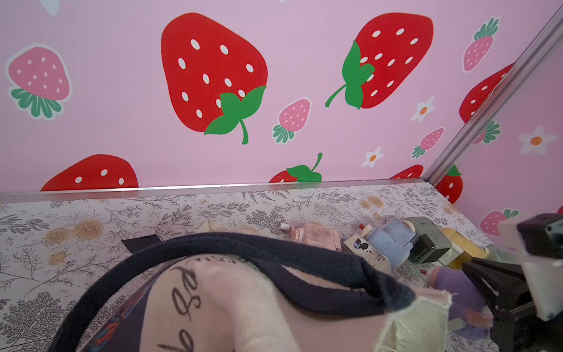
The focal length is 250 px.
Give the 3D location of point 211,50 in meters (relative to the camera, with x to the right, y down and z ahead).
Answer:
(-0.104, -0.171, 0.374)

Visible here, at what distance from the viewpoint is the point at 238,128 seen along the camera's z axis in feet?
1.53

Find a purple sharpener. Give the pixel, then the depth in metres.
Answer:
(456, 286), 0.337 metres

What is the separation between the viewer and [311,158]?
1.919 feet

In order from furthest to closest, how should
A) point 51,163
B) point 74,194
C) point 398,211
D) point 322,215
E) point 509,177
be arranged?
point 509,177 → point 398,211 → point 322,215 → point 74,194 → point 51,163

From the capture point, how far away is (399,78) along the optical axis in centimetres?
54.9

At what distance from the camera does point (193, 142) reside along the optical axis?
446mm

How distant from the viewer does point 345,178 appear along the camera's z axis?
2.225 ft

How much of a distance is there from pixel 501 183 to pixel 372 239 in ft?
1.56

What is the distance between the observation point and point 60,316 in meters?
0.26

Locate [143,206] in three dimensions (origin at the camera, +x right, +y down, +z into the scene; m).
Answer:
(-0.245, 0.051, 0.419)

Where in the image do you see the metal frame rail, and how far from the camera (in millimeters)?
[176, 188], 474 millimeters

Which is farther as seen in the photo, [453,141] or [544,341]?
[453,141]

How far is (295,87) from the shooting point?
46.6cm

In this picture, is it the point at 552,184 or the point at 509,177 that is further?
the point at 509,177

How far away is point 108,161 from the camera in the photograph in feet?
1.32

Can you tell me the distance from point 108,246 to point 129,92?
21.8 centimetres

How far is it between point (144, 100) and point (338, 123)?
37.5 cm

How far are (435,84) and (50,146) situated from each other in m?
0.73
